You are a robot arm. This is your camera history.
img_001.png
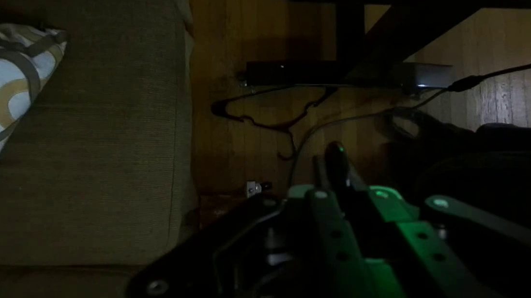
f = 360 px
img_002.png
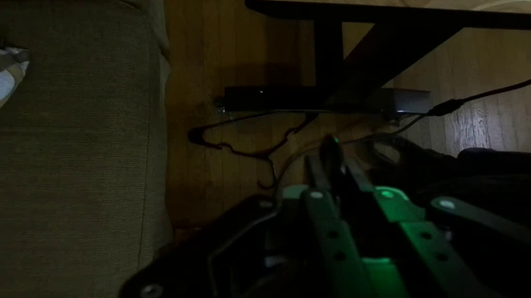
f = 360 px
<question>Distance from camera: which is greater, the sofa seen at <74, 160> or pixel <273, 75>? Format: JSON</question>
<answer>{"answer": "pixel <273, 75>"}</answer>
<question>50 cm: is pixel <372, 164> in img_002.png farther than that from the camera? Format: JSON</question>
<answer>{"answer": true}</answer>
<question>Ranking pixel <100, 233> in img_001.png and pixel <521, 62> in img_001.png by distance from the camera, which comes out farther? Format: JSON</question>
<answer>{"answer": "pixel <521, 62> in img_001.png"}</answer>
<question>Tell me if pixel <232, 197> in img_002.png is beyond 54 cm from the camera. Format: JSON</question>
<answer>{"answer": true}</answer>
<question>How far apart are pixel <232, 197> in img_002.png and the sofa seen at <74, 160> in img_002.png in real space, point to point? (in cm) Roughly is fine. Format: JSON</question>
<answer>{"answer_cm": 56}</answer>
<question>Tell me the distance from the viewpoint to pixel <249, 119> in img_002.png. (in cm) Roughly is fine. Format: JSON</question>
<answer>{"answer_cm": 114}</answer>
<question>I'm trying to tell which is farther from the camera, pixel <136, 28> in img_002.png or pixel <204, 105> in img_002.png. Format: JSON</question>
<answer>{"answer": "pixel <204, 105> in img_002.png"}</answer>
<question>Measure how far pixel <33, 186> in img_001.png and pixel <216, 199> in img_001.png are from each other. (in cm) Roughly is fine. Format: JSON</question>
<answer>{"answer_cm": 54}</answer>
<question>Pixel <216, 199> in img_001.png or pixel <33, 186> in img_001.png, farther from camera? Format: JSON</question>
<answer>{"answer": "pixel <216, 199> in img_001.png"}</answer>
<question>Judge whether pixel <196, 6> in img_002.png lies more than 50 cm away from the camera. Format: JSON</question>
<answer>{"answer": true}</answer>
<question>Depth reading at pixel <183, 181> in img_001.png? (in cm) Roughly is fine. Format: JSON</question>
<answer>{"answer_cm": 75}</answer>
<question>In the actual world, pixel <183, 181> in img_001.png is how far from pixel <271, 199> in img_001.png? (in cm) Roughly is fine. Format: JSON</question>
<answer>{"answer_cm": 66}</answer>
